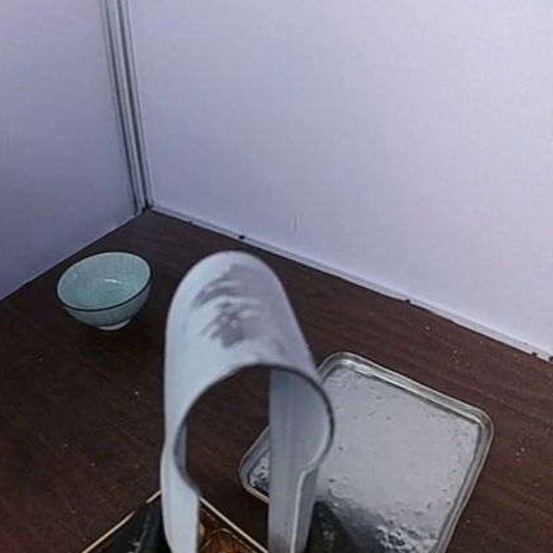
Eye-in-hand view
| gripper advance to level with the metal tray at (404, 464) (cm) | 19 |
| the metal tray at (404, 464) left or right of hand | right |
